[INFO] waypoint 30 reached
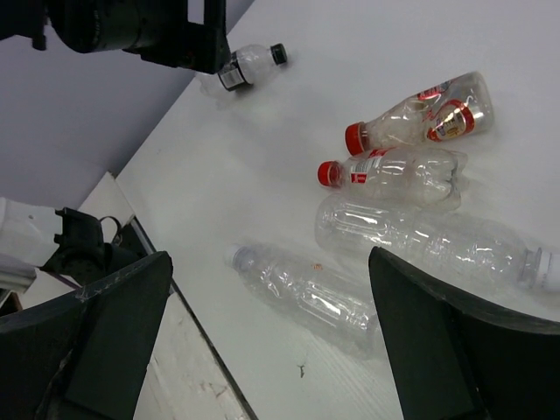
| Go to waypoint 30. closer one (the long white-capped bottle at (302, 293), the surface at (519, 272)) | The surface at (519, 272) |
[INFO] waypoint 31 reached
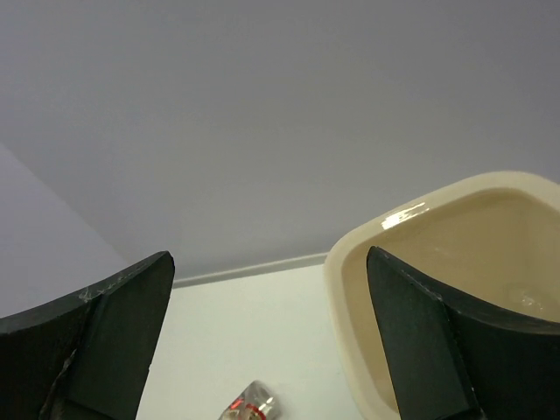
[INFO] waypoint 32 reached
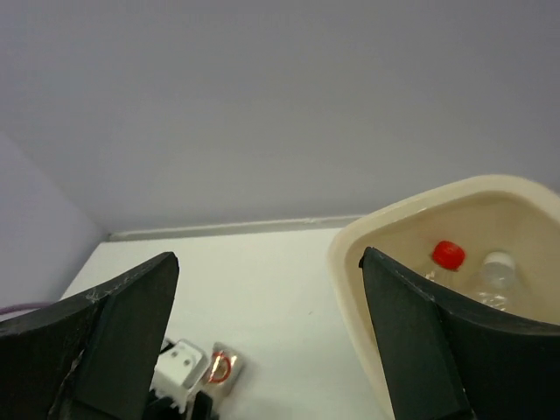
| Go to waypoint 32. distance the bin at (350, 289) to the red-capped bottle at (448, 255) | 0.123 m |
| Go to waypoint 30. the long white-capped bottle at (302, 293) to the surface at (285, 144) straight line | 0.236 m |
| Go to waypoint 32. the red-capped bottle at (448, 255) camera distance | 0.345 m |
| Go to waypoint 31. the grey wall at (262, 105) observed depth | 0.592 m |
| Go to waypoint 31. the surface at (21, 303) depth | 0.760 m |
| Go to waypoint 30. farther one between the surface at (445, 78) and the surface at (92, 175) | The surface at (92, 175) |
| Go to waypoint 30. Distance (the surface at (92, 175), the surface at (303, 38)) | 0.510 m |
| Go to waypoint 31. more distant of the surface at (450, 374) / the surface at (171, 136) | The surface at (171, 136) |
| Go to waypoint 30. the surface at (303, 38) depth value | 0.570 m |
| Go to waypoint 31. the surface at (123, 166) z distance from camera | 0.780 m |
